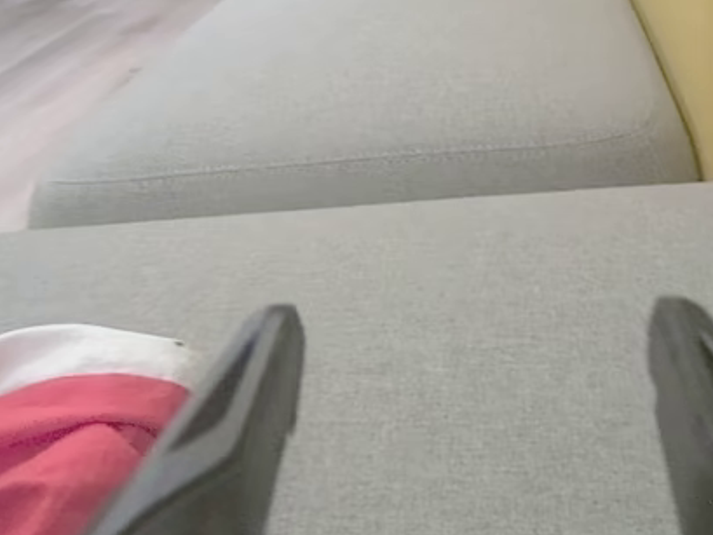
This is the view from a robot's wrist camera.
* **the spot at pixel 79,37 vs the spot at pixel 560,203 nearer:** The spot at pixel 560,203
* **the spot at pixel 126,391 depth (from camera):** 29.2 cm
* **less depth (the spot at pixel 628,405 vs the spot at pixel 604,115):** The spot at pixel 628,405
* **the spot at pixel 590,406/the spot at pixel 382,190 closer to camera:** The spot at pixel 590,406
